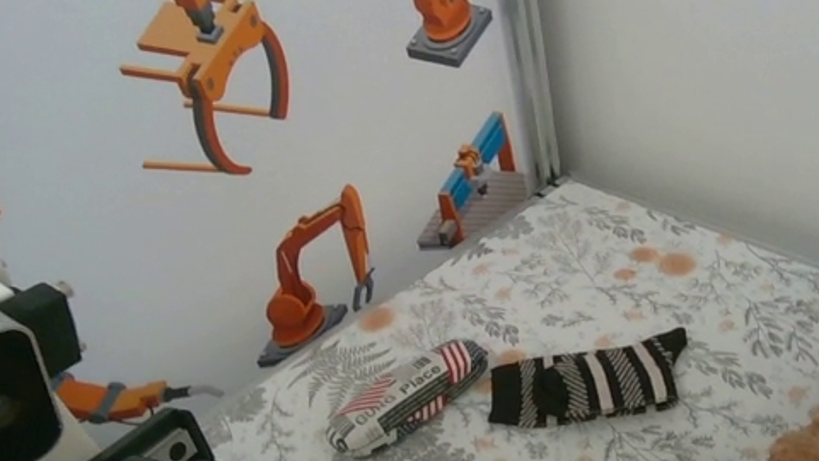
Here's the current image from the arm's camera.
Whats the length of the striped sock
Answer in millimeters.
164
